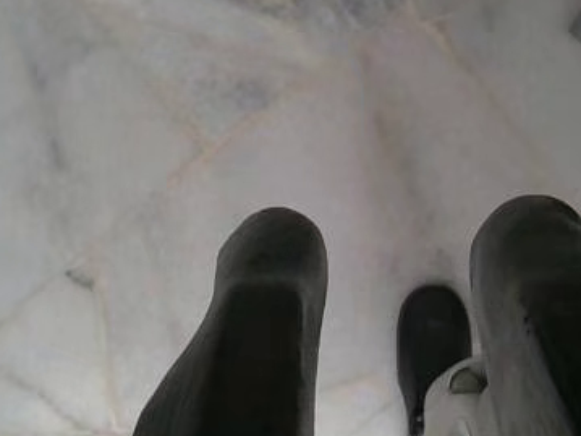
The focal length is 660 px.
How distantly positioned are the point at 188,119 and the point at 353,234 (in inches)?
7.34

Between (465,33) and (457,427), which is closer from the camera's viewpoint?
(457,427)

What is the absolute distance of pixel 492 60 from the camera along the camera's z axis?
580mm

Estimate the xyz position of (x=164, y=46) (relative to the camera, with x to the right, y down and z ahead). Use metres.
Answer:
(-0.116, -0.160, 0.628)

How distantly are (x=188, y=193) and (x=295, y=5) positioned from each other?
0.199 meters

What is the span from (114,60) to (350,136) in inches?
9.20

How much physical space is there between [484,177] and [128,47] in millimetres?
351

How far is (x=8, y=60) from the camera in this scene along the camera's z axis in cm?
65.4

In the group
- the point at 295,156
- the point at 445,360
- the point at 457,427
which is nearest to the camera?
the point at 457,427

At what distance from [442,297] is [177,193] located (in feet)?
0.856

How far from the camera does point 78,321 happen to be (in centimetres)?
64.2

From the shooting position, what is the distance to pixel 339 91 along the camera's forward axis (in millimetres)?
602

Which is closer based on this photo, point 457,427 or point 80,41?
point 457,427

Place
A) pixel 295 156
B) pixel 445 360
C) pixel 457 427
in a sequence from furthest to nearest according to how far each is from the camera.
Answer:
pixel 295 156
pixel 445 360
pixel 457 427

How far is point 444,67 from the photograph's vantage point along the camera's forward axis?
0.587 metres

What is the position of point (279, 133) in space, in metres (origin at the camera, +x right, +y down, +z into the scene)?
(-0.009, -0.078, 0.612)

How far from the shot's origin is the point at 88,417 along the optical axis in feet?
2.099

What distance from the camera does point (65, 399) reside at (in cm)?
64.3

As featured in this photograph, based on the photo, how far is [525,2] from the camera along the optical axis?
1.890ft

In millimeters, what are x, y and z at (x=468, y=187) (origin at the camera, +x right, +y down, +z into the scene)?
(160, -28, 585)

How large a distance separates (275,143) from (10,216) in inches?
10.38

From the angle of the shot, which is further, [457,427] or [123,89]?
[123,89]

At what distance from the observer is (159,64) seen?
0.629m
